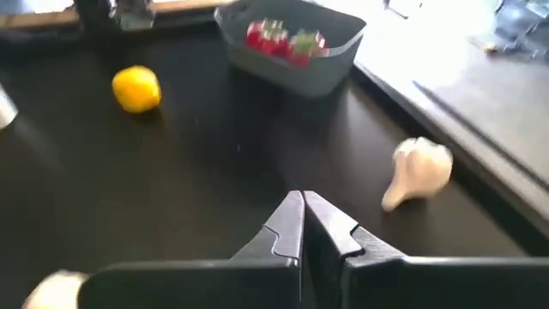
**Question:** If you slide a card upward over the picture from the bottom, which of the whitish garlic-shaped toy bulb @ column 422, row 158 or the lemon disappears sooner?
**Answer:** the whitish garlic-shaped toy bulb

**Question:** Which side of the lemon is the inner side, facing the whitish garlic-shaped toy bulb, in the image, right or left?
**Answer:** right

**Question:** To wedge a folded napkin into the gap between the whitish garlic-shaped toy bulb and the lemon, which side of the lemon should it go against, from the camera's view: left or right?
**Answer:** right

**Question:** If this image loads line by line from the top down, which of the lemon or the whitish garlic-shaped toy bulb appears on screen first?
**Answer:** the lemon

